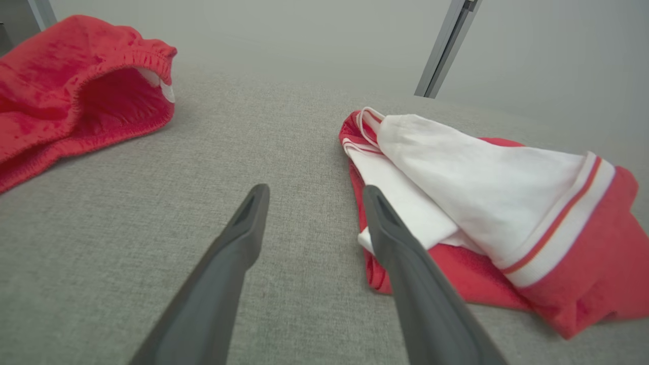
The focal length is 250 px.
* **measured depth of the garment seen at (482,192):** 14.5 cm.
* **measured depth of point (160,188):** 17.3 cm.
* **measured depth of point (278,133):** 23.9 cm.
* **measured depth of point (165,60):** 18.3 cm.
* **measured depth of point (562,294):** 12.7 cm.
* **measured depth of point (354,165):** 18.5 cm.
